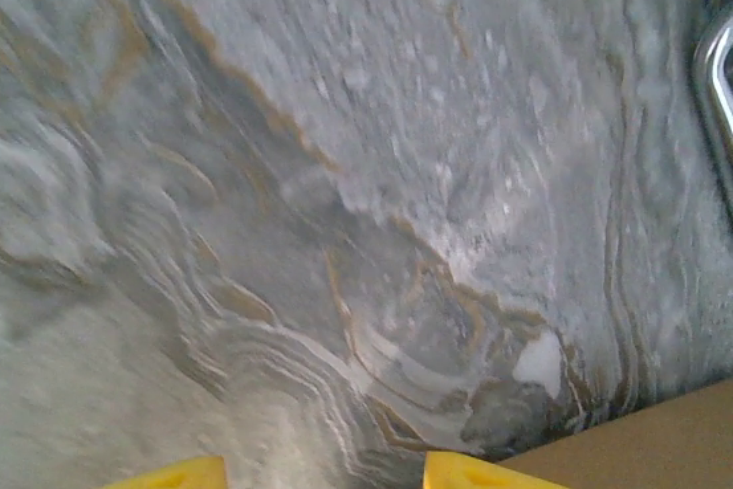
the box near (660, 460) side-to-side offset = right 8.6 centimeters
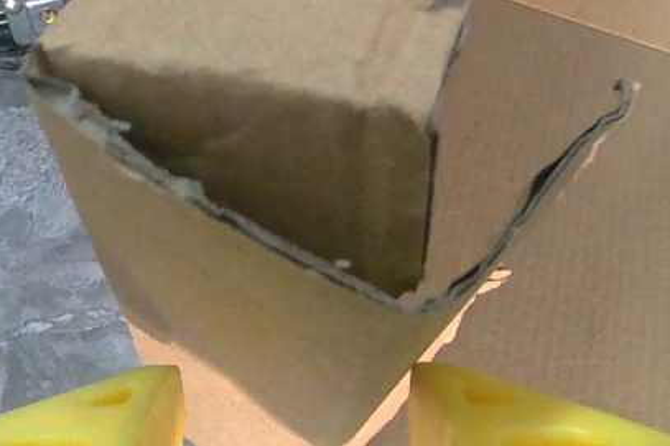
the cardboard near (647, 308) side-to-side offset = right 11.6 centimeters
